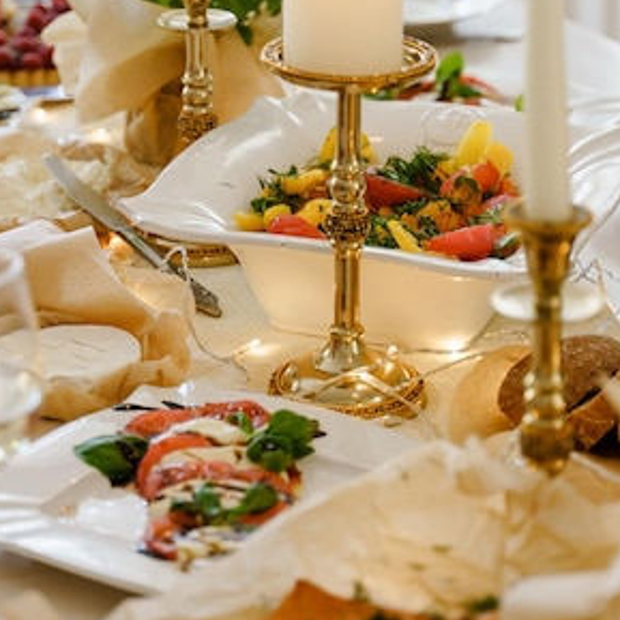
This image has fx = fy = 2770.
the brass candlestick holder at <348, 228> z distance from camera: 1.53 m
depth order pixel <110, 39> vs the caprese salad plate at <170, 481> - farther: pixel <110, 39>
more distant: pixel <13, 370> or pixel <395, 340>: pixel <395, 340>
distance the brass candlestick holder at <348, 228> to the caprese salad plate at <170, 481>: 0.20 m
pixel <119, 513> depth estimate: 1.40 m
